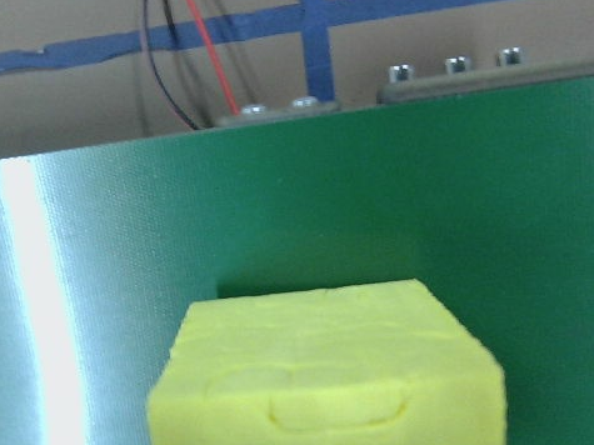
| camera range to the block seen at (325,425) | 10.5 cm |
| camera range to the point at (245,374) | 11.2 cm |
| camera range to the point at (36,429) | 17.4 cm |
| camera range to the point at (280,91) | 22.1 cm |
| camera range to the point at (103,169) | 16.1 cm |
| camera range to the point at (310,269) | 16.0 cm |
